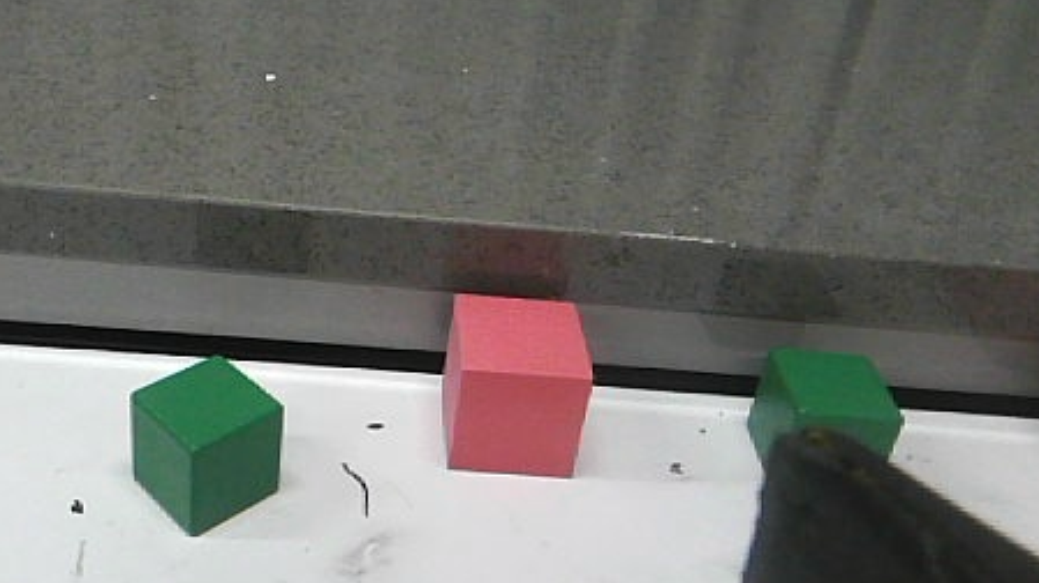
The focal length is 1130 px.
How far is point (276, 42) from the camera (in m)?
0.718
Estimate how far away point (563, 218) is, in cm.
55.4
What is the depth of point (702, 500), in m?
0.526
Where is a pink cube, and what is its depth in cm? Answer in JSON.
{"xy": [517, 371], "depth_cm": 50.1}
